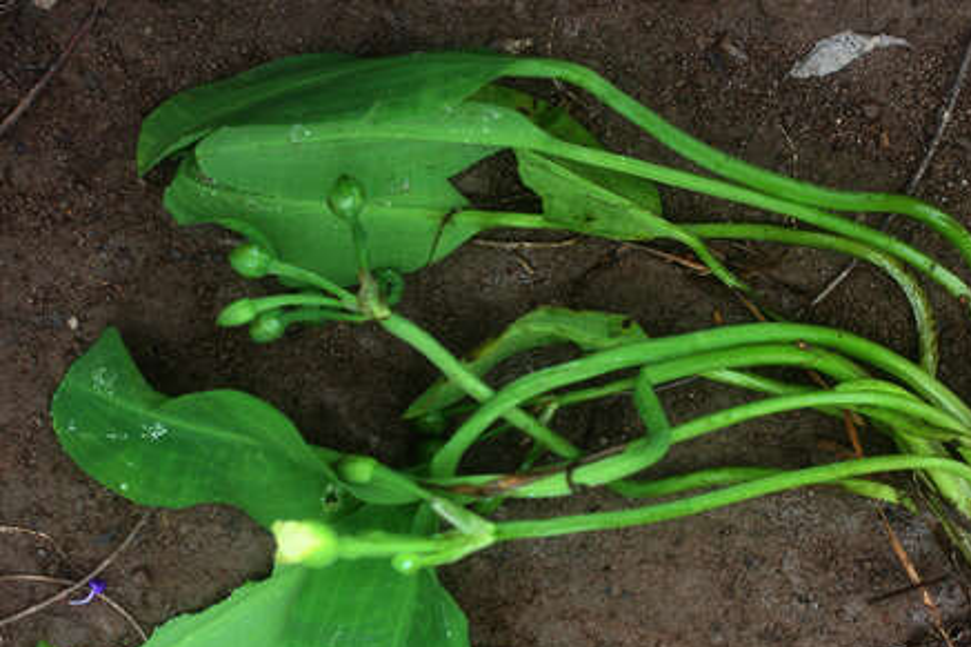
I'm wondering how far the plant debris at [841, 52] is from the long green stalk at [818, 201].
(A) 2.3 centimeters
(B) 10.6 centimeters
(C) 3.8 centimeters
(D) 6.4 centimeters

D

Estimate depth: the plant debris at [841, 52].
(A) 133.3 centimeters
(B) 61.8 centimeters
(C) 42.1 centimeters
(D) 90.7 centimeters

C

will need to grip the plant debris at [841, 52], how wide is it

1.1 centimeters

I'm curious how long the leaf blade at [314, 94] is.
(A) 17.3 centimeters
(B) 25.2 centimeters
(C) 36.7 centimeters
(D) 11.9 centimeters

D

